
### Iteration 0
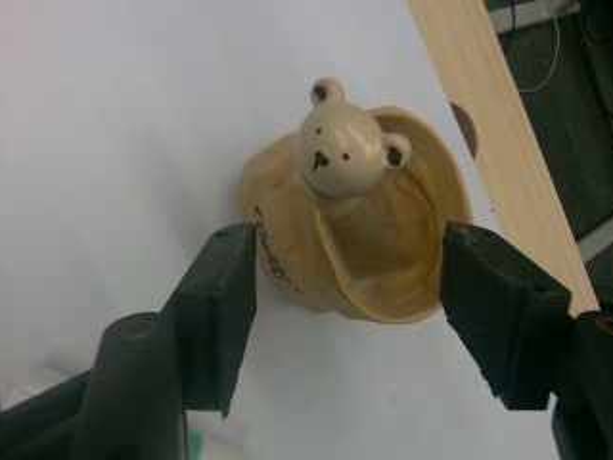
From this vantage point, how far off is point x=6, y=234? It's roughly 16.2 centimeters from the lens.
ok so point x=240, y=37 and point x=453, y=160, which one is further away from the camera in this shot Looks like point x=240, y=37.

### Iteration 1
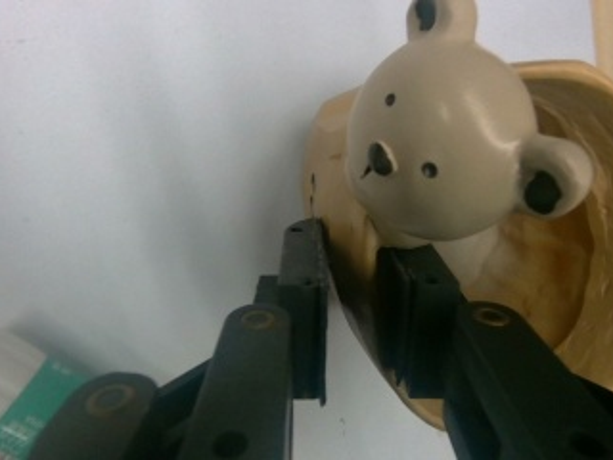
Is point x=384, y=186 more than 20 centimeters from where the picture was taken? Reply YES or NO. NO
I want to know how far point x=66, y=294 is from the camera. Point x=66, y=294 sits about 12.3 centimeters away.
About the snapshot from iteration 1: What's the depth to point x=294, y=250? I'd estimate 8.8 centimeters.

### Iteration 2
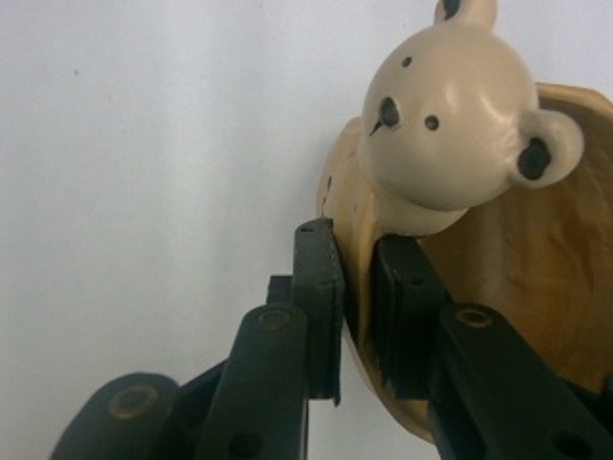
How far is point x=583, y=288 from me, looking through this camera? It's 8.5 centimeters away.
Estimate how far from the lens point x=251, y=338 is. Depth: 6.5 centimeters.
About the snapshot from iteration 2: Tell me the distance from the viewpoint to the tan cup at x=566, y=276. I'd estimate 9.1 centimeters.

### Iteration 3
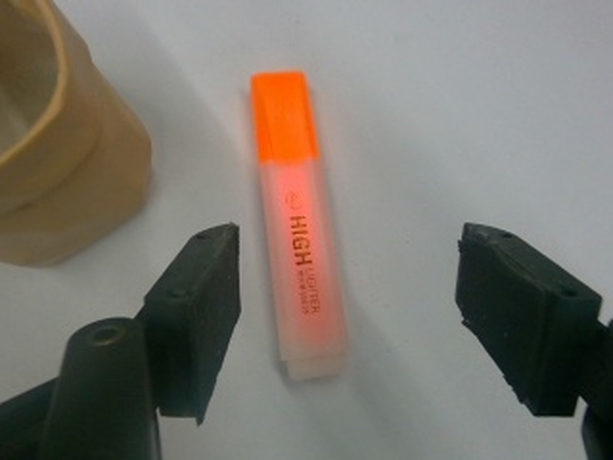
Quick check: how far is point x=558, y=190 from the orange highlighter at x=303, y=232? 11.9 centimeters or so.
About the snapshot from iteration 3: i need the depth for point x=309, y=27 I'd say 19.0 centimeters.
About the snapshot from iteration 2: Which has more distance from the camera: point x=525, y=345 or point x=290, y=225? point x=290, y=225
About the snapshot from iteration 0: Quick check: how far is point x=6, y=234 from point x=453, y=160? I get 17.3 centimeters.
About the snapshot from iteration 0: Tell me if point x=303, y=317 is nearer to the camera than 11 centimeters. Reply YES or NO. NO
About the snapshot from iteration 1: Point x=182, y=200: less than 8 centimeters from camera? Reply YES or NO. NO
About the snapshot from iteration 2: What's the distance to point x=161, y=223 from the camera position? About 15.2 centimeters.
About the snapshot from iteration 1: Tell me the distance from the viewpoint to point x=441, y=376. It's roughly 7.8 centimeters from the lens.
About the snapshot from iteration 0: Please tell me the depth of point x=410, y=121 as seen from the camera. Point x=410, y=121 sits about 14.7 centimeters away.
